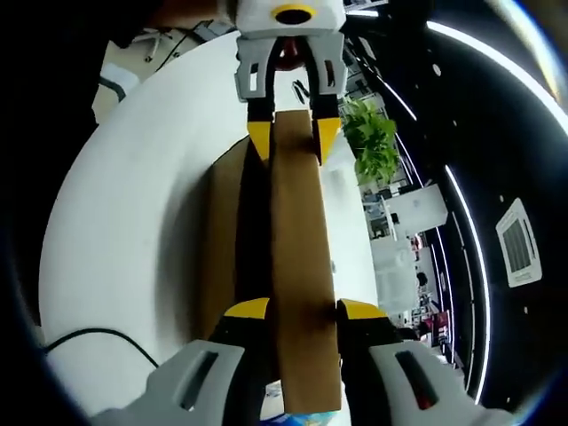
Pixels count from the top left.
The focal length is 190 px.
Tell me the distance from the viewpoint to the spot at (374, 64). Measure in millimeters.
4061 mm

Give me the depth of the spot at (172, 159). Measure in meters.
0.214 m

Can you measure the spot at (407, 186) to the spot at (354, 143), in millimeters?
5392 mm

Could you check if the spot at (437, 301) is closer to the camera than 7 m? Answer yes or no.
Yes

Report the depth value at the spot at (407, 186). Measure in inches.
195.4 in

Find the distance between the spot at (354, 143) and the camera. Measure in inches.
25.4 in

